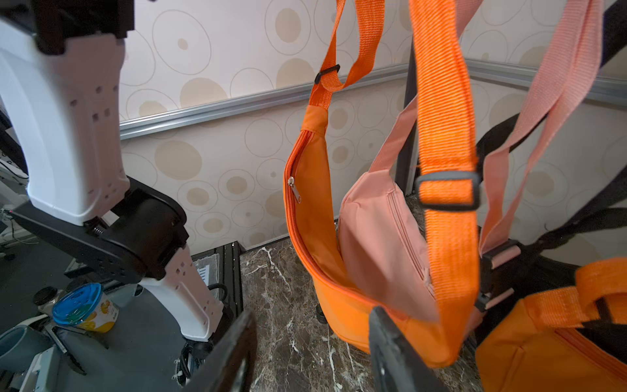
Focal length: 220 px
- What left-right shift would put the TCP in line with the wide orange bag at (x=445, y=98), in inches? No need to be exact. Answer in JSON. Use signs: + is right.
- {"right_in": 2}
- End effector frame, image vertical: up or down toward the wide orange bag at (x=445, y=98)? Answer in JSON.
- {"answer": "up"}
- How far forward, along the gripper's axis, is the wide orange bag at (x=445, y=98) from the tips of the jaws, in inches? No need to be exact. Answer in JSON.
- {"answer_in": 2}
